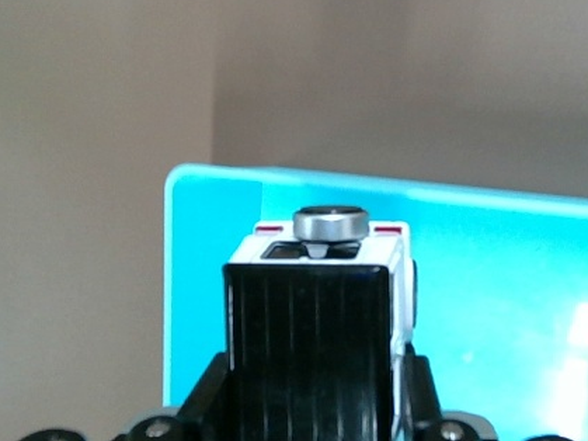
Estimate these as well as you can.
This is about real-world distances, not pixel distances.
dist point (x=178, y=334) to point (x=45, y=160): 8.0 inches
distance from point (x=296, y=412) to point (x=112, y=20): 13.6 inches
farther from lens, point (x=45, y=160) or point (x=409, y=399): point (x=45, y=160)
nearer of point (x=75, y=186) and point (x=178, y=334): point (x=178, y=334)
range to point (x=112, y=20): 15.6 inches
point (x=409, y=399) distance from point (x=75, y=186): 14.4 inches
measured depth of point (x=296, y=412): 5.5 inches
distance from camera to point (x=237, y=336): 5.6 inches
